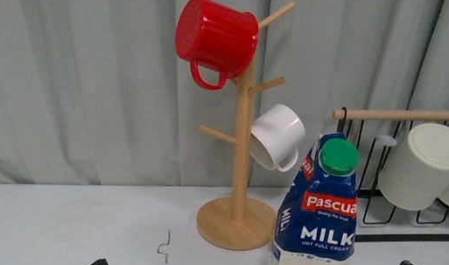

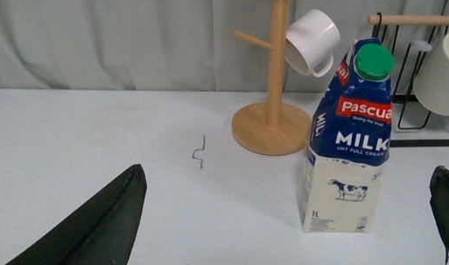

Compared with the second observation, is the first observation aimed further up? yes
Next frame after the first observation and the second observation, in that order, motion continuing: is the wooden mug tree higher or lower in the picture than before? higher
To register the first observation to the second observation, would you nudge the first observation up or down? up
